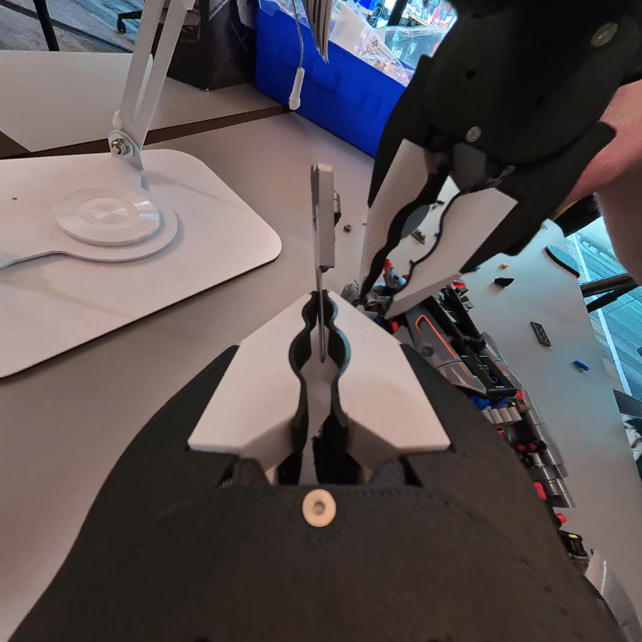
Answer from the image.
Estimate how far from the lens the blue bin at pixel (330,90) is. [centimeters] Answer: It's roughly 41.7 centimeters from the lens.
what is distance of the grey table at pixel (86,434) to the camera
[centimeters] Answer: Depth: 13.2 centimeters.
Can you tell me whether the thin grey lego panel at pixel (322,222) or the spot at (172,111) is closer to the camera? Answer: Looks like the thin grey lego panel at pixel (322,222).
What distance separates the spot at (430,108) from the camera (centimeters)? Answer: 13.0 centimeters.
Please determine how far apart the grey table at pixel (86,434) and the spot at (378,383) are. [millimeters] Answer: Close to 147 millimeters.
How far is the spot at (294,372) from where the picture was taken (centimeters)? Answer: Approximately 8.4 centimeters.
